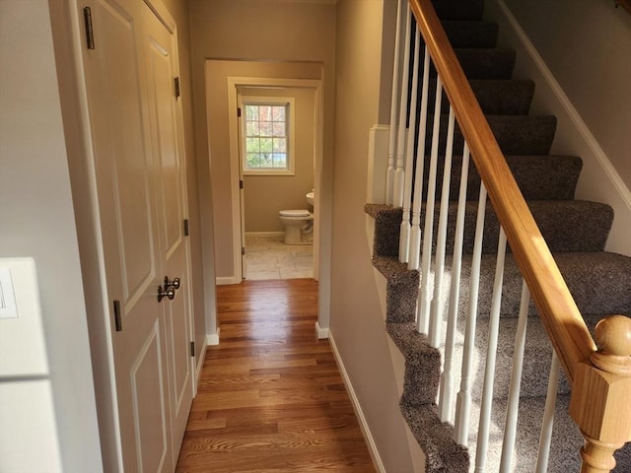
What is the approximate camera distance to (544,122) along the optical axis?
82.3 inches

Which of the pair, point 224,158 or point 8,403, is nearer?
point 8,403

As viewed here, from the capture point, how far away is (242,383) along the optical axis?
2.57m

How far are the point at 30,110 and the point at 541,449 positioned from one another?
1.25 meters

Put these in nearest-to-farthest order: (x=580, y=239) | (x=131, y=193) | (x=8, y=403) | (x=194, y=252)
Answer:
(x=8, y=403), (x=131, y=193), (x=580, y=239), (x=194, y=252)

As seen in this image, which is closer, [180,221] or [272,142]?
[180,221]

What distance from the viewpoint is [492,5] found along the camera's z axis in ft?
8.39

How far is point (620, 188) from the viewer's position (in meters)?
1.75

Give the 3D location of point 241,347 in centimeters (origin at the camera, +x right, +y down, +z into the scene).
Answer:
(-55, 83, 301)

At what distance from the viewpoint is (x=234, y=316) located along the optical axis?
352cm

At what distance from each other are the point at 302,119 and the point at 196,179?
11.8 ft

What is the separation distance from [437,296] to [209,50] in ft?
7.14

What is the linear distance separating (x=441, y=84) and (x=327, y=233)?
180 cm

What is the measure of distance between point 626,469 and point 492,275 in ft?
2.32

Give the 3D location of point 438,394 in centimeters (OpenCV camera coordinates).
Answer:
(40, 52, 133)

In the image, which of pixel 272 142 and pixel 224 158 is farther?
pixel 272 142

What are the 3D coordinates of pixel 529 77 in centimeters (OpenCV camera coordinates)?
(121, -90, 228)

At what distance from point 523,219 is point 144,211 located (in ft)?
3.86

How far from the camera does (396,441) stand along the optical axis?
1604 millimetres

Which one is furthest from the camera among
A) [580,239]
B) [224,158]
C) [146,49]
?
[224,158]

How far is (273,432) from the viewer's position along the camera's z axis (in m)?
2.16

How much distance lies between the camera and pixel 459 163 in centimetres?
190

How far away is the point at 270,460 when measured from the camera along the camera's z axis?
1.97 metres
